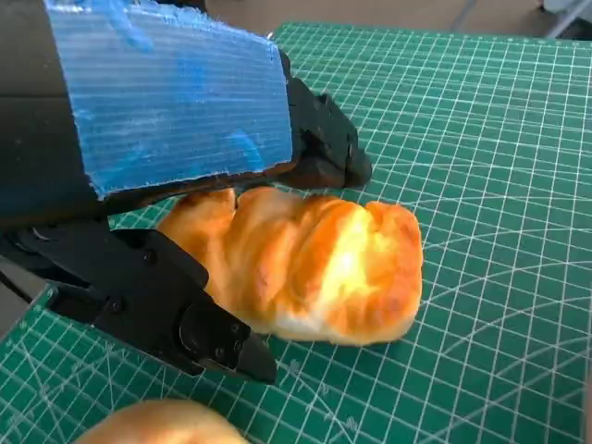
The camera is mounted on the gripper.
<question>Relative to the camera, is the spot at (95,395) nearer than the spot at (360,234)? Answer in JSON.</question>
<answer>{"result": false}</answer>
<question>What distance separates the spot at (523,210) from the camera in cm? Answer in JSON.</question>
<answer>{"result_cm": 16.7}</answer>
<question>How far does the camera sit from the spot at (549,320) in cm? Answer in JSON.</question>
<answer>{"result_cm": 13.8}</answer>
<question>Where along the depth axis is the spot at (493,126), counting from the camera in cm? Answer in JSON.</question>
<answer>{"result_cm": 20.0}</answer>
